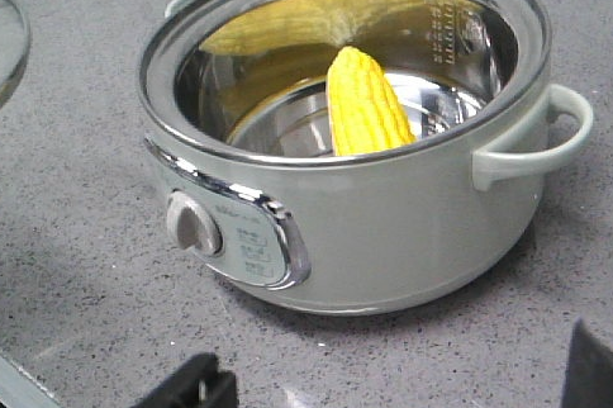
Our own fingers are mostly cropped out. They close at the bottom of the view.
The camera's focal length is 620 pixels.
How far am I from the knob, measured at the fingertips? 240 mm
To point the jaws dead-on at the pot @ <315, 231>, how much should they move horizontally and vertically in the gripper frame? 38 mm left and 42 mm down
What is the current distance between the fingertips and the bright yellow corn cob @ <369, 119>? 272 mm
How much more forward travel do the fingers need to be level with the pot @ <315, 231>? 191 mm
